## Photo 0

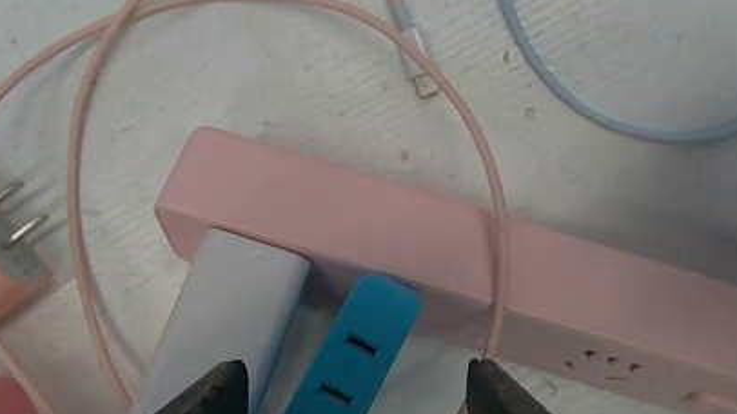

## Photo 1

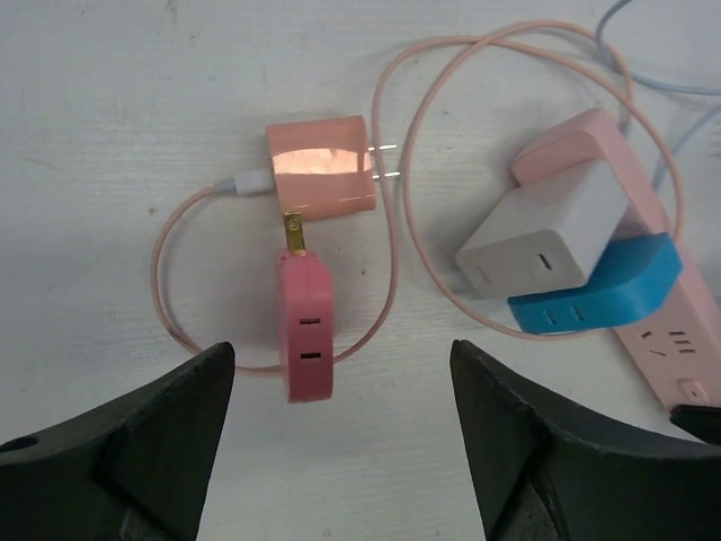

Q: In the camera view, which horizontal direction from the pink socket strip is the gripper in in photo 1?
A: Left.
